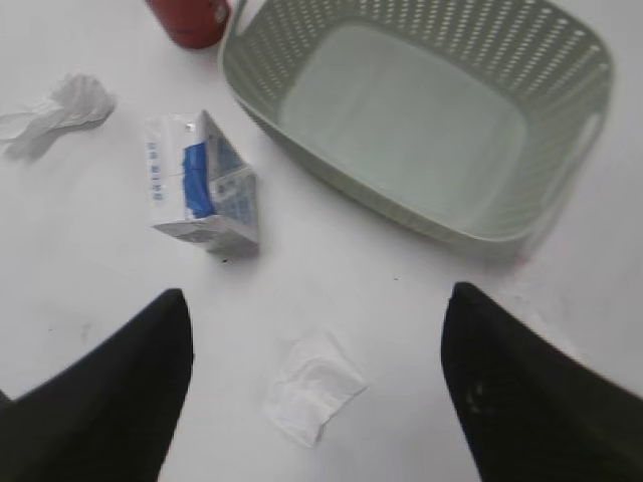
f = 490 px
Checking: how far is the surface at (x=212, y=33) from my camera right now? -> It's roughly 0.381 m from the lens.
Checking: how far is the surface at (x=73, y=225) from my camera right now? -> It's roughly 0.370 m from the lens.
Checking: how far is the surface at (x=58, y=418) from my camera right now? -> It's roughly 0.070 m from the lens.
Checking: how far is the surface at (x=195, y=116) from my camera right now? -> It's roughly 0.278 m from the lens.
